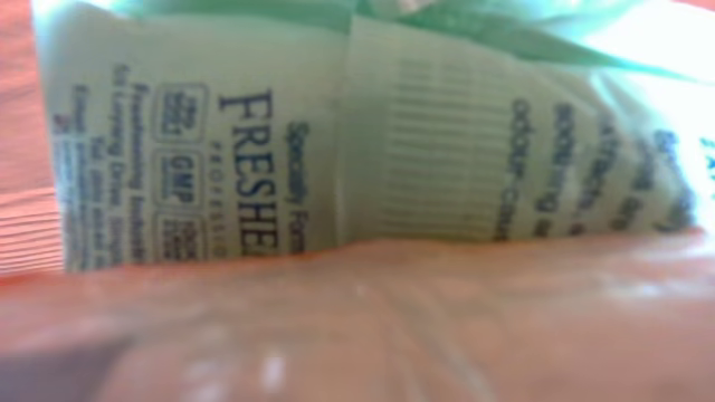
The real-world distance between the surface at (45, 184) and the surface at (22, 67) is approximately 7.9 centimetres.
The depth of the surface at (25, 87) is 24.0 centimetres.
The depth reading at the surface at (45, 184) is 25.4 centimetres.
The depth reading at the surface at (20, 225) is 25.8 centimetres.
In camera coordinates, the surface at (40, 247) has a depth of 26.3 centimetres.
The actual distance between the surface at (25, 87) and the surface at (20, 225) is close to 9.7 centimetres.
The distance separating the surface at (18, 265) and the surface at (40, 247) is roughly 2.1 centimetres.
